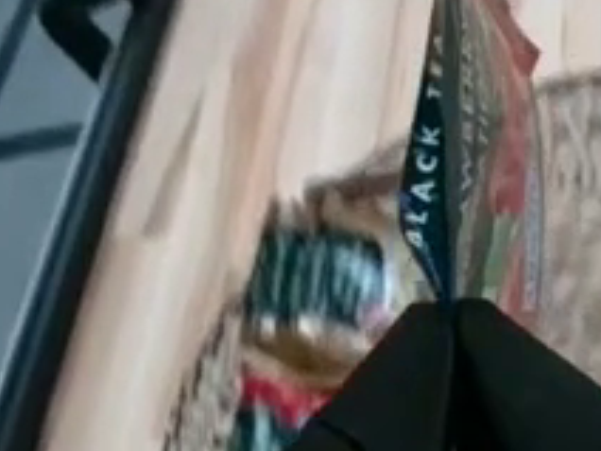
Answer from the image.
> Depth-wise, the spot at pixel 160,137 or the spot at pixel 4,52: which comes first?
The spot at pixel 160,137 is the nearer one.
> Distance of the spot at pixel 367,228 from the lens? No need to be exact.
About 37 cm from the camera.
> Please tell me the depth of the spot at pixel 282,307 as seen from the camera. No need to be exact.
Approximately 36 cm.
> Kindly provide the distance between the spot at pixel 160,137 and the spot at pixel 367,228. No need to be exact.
The distance is about 23 cm.
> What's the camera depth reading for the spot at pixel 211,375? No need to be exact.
The camera is 45 cm from the spot at pixel 211,375.
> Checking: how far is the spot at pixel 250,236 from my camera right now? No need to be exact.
Close to 49 cm.
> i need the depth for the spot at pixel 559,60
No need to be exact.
Somewhere near 45 cm.
